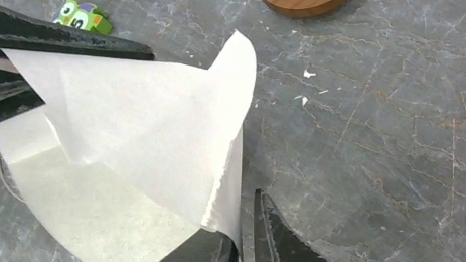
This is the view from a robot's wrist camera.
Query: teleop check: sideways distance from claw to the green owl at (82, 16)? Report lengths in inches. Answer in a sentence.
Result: For the fingers to line up with the green owl at (82, 16), the hand should shift 7.0 inches to the left.
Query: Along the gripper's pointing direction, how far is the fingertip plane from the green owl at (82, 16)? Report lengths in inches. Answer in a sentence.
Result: In the gripper's forward direction, the gap from the tips to the green owl at (82, 16) measures 12.6 inches.
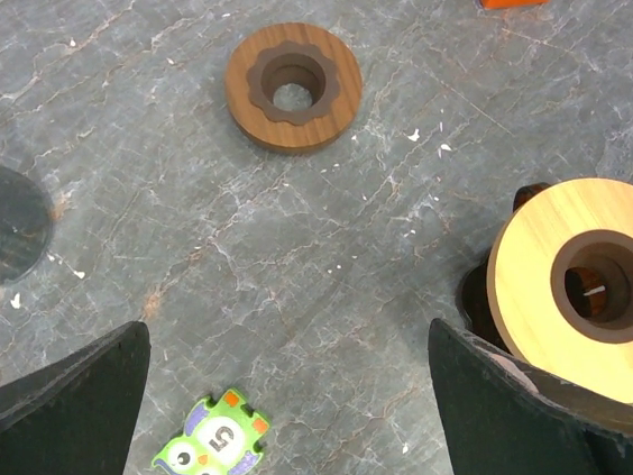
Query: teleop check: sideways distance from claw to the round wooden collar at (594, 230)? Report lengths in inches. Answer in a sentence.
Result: For the fingers to line up with the round wooden collar at (594, 230), the hand should shift 6.5 inches to the right.
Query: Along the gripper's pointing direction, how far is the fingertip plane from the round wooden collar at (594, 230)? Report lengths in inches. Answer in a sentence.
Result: In the gripper's forward direction, the gap from the tips to the round wooden collar at (594, 230) measures 3.9 inches.
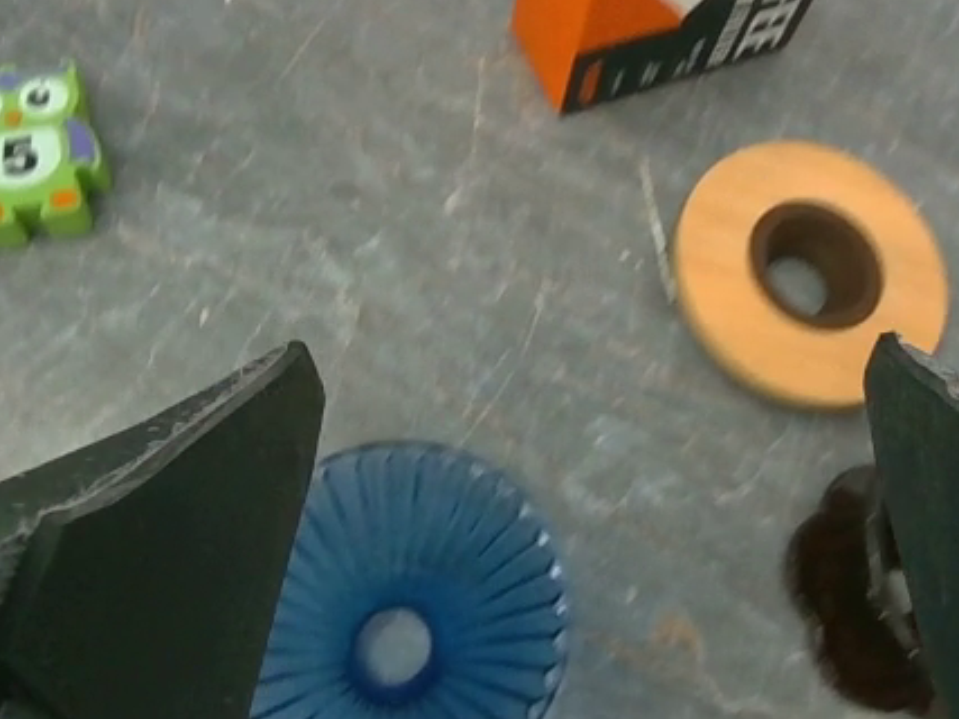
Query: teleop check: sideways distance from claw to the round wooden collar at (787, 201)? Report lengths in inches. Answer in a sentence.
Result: For the fingers to line up with the round wooden collar at (787, 201), the hand should shift 3.2 inches to the right.
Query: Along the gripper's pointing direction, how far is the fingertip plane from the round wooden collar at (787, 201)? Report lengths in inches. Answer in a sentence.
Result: In the gripper's forward direction, the gap from the tips to the round wooden collar at (787, 201) measures 7.9 inches.
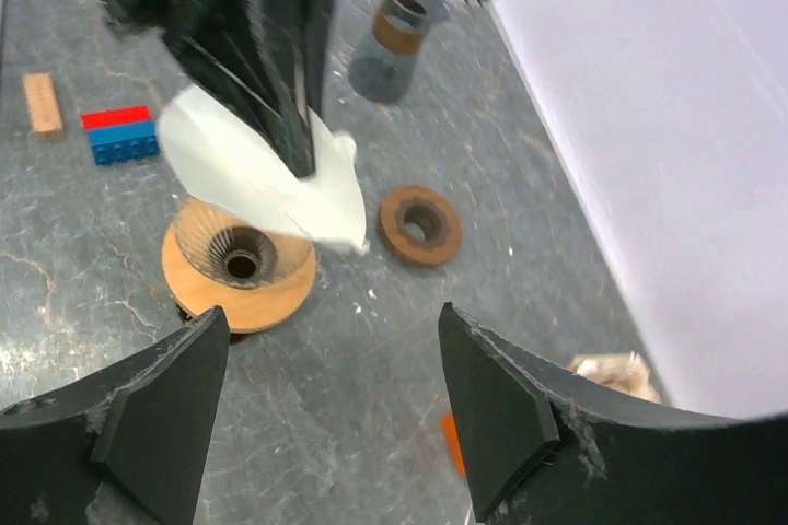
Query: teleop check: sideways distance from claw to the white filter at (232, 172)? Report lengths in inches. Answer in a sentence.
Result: For the fingers to line up with the white filter at (232, 172), the hand should shift 1.9 inches to the left.
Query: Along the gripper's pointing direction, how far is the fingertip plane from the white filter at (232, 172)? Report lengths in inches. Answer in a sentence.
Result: In the gripper's forward direction, the gap from the tips to the white filter at (232, 172) measures 3.8 inches.
